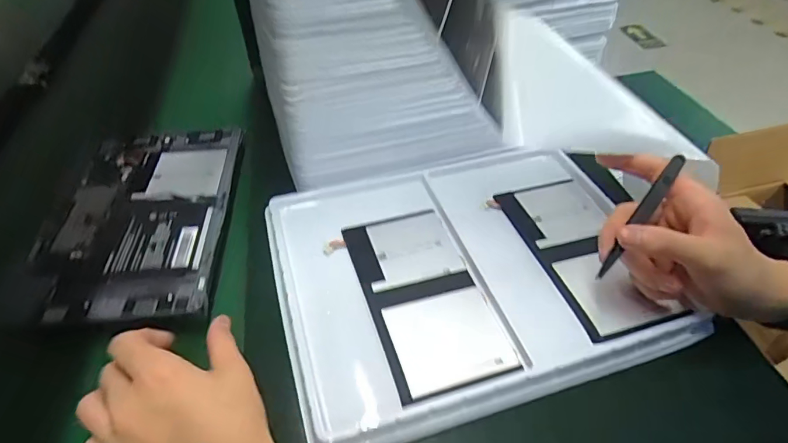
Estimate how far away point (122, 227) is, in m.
0.427
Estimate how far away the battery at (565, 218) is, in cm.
44.5
